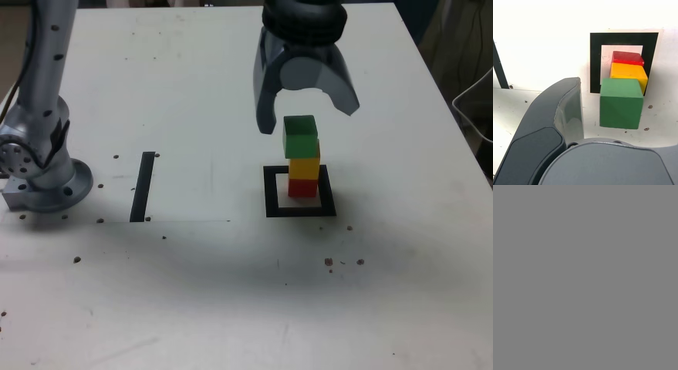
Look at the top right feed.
the spot at column 505, row 107 distance from viewpoint - 337 mm
the spot at column 658, row 80 distance from viewpoint - 254 mm
the spot at column 600, row 52 distance from viewpoint - 243 mm
the spot at column 612, row 135 distance from viewpoint - 331 mm
the spot at column 637, row 30 distance from viewpoint - 219 mm
